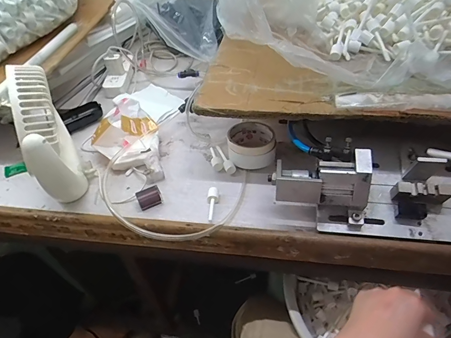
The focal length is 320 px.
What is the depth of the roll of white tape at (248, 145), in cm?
59.3
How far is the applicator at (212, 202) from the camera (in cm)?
52.6
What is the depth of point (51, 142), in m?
0.49
